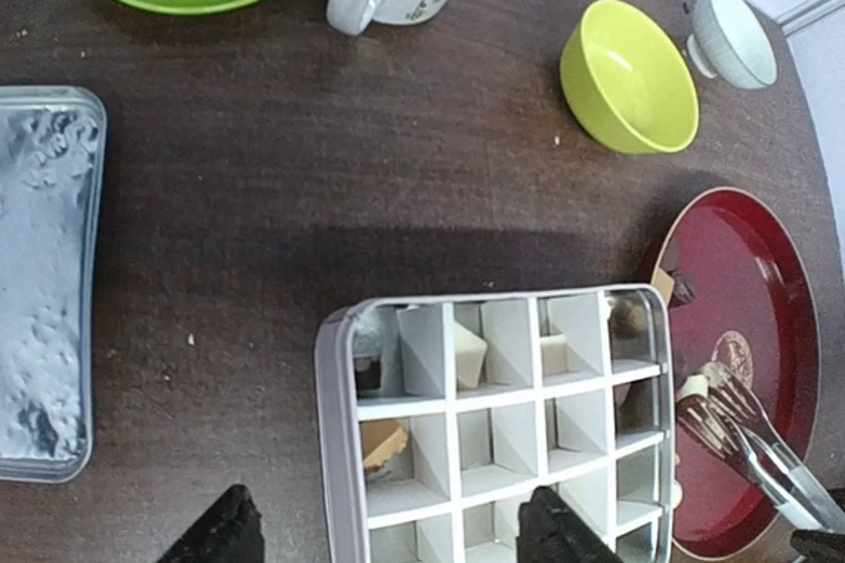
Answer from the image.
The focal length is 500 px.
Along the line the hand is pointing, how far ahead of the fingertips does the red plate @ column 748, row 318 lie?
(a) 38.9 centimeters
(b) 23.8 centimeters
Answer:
b
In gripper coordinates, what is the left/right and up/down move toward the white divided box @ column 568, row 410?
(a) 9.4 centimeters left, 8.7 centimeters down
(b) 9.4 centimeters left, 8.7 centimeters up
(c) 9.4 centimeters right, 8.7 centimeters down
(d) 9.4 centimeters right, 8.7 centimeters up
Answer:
c
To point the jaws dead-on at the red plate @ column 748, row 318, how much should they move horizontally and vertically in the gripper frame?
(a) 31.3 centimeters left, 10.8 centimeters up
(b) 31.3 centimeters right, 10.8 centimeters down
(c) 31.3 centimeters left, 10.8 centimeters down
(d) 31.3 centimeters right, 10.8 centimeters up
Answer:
b
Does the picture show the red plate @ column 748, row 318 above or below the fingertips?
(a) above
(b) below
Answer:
a
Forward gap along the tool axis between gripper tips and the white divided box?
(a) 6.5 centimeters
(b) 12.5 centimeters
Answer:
b
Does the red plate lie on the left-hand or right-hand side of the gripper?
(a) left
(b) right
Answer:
b
